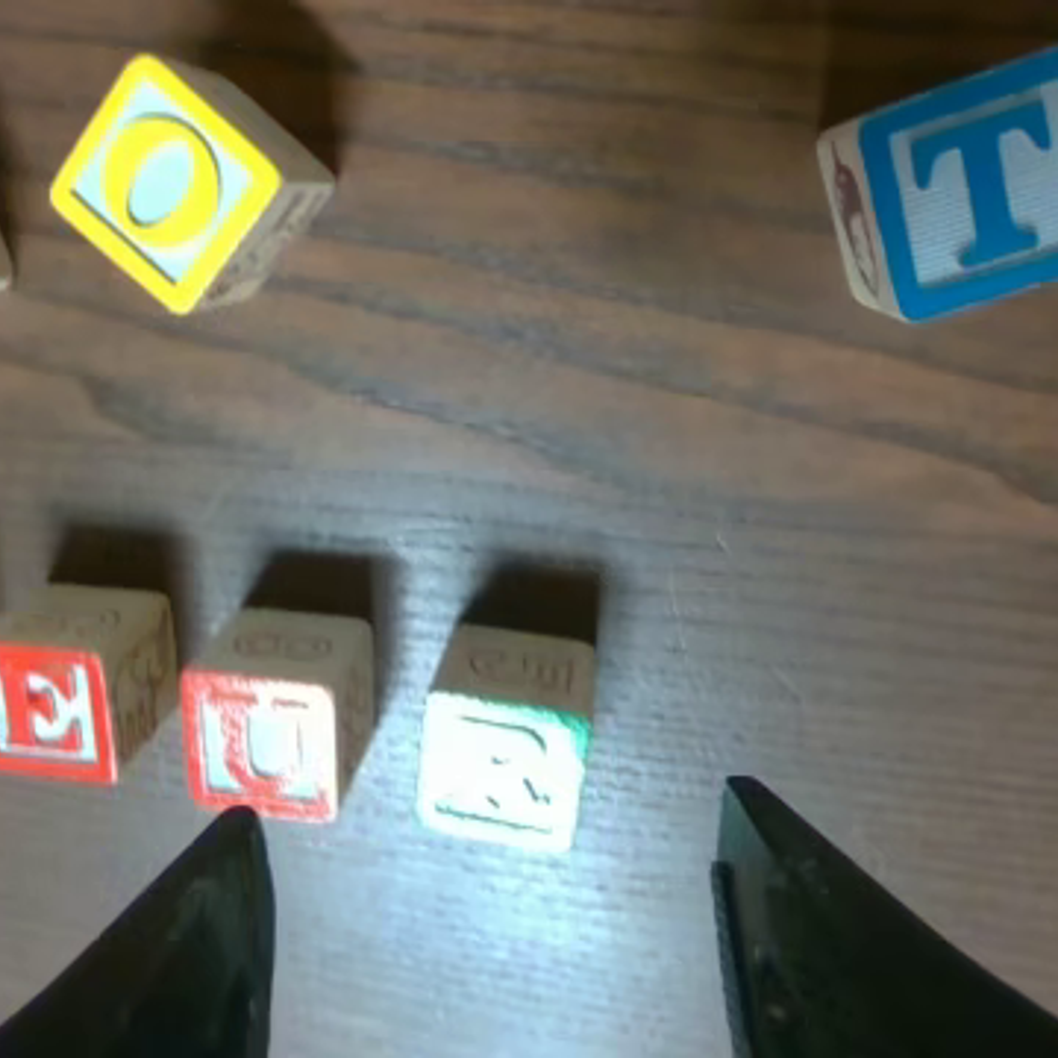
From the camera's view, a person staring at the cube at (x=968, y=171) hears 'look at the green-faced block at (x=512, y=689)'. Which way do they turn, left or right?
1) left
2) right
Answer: 1
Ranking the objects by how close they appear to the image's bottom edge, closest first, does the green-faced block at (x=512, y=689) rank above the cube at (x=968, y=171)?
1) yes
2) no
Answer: 1
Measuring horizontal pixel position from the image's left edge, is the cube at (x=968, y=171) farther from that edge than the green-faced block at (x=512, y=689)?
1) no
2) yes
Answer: 2
